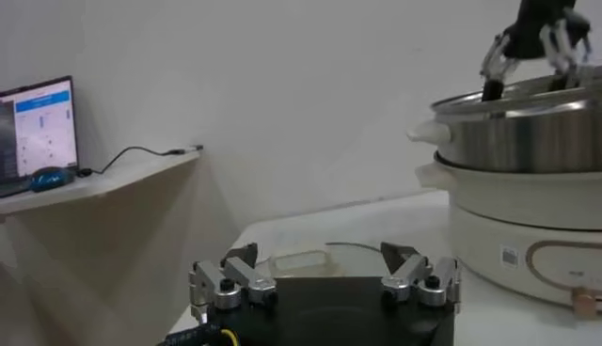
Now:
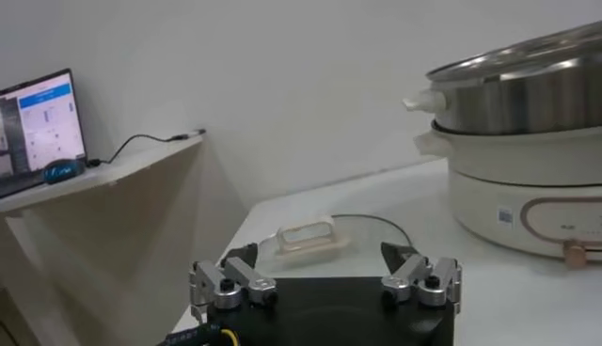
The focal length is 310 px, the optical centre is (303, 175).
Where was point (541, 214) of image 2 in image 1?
[547, 258]
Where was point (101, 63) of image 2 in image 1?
[103, 73]
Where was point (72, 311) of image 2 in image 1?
[46, 327]
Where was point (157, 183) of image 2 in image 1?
[149, 197]
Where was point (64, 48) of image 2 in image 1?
[68, 56]
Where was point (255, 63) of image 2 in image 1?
[258, 83]
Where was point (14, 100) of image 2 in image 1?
[10, 103]
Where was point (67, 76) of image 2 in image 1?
[67, 83]
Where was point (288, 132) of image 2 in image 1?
[286, 153]
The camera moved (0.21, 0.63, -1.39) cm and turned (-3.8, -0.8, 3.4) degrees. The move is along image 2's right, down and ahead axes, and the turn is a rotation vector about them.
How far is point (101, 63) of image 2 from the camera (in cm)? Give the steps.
Same point in image 1: (103, 73)
Lens distortion: small
Without the rotation = (103, 73) rotated by (3.8, 0.8, -3.4) degrees = (98, 63)
Disparity in x = 98 − 101 = -3 px, too small to triangulate
Depth ≈ 76.3 cm
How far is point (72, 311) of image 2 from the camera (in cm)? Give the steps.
Same point in image 1: (46, 327)
Lens distortion: small
Without the rotation = (46, 327) rotated by (3.8, 0.8, -3.4) degrees = (69, 315)
Disparity in y = 315 − 311 = 4 px, too small to triangulate
Depth ≈ 104.1 cm
